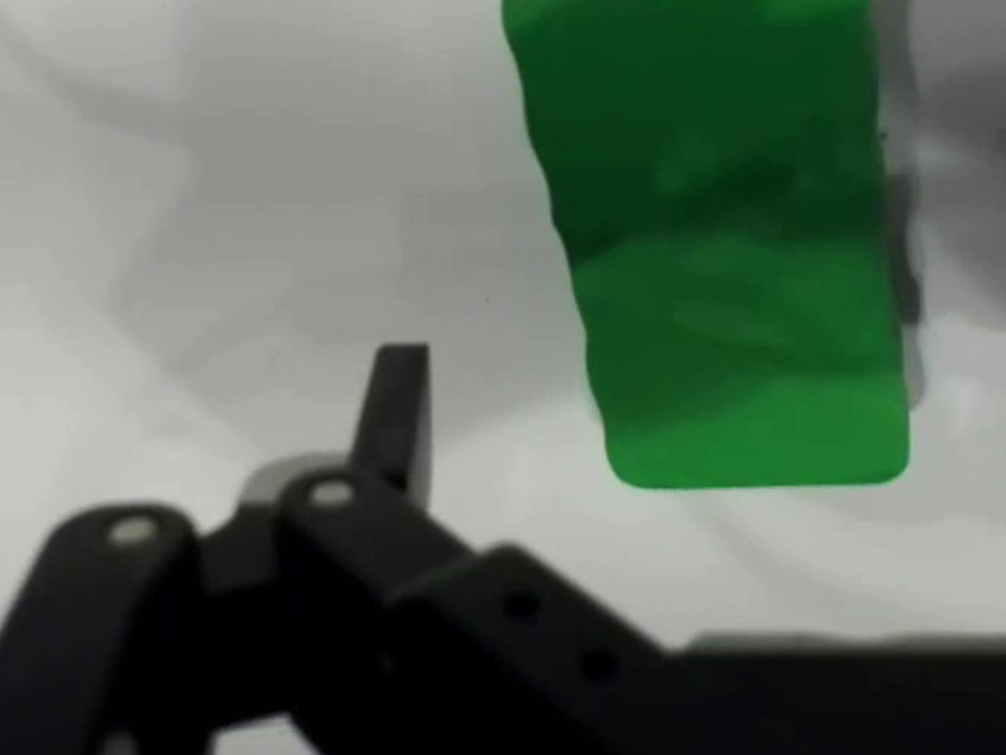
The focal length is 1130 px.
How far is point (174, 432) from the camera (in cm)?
25.6
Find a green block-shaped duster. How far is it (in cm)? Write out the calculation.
Position in the image: (717, 199)
Edge pixels: (556, 231), (912, 169)
Apparent size = sqrt((912 - 556)^2 + (231 - 169)^2) = 361 px
True size ≈ 6.0 cm
Depth = focal length * true size / apparent size = 1130 * 6.0 / 361 = 18.8 cm
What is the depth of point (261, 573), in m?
0.11
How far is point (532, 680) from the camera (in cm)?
8.3
